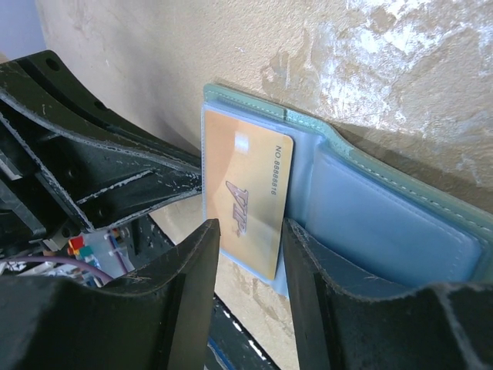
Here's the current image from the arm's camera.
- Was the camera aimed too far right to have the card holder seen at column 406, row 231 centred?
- No.
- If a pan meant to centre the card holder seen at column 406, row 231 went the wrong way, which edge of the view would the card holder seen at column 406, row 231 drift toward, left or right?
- Right.
